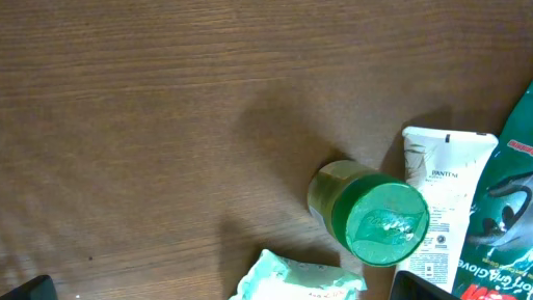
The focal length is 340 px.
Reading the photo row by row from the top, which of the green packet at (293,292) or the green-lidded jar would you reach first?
the green-lidded jar
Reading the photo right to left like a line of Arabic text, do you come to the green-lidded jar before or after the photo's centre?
before
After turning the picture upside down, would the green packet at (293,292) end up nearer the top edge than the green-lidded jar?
yes
